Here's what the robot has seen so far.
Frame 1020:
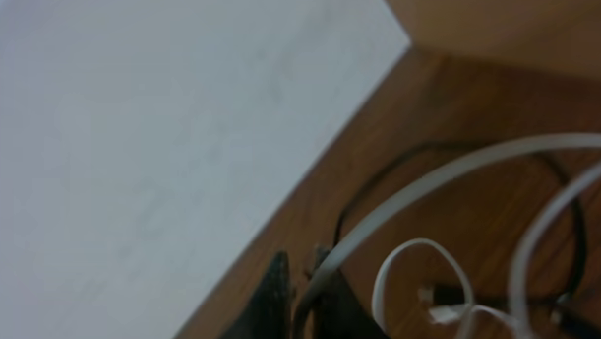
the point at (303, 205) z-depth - 43 cm
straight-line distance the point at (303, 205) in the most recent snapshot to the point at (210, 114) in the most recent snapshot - 17 cm
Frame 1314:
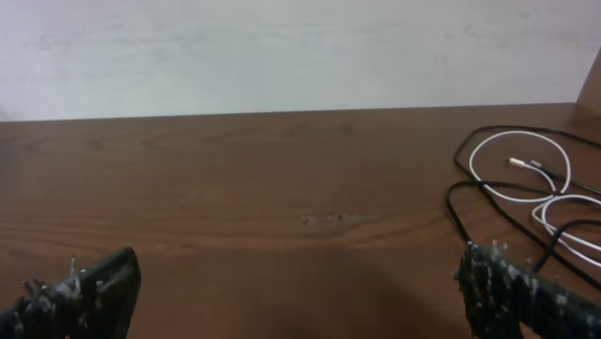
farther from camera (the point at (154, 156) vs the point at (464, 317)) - the point at (154, 156)
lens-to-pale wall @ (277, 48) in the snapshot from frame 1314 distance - 55 cm
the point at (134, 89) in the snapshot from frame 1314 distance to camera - 58 cm
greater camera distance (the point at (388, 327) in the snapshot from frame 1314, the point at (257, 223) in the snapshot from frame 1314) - the point at (257, 223) in the snapshot from frame 1314
